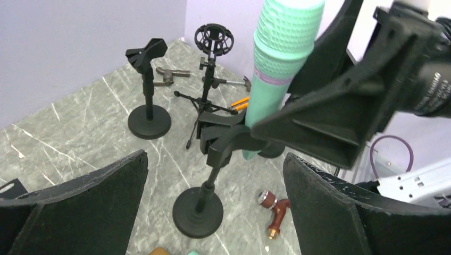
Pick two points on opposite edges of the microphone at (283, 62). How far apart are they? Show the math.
Actual span ≈ 3.7 cm
Edges: (254, 54), (301, 67)
Span in pixels = √((301 − 254)² + (67 − 54)²) = 49 px
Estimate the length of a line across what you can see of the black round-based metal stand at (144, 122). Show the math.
Actual span ≈ 10.7 cm
Edges: (127, 122), (170, 122)
Span in pixels = 170 − 127 = 43 px
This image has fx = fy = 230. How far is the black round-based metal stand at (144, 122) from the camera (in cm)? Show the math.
Depth = focal length × actual span / span in pixels = 230 × 10.7 / 43 = 57.2 cm
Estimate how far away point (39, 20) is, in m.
0.463
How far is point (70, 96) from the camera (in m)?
0.607
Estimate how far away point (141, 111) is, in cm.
60.8
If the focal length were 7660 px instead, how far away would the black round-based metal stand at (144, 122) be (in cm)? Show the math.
Depth = focal length × actual span / span in pixels = 7660 × 10.7 / 43 = 1906.1 cm
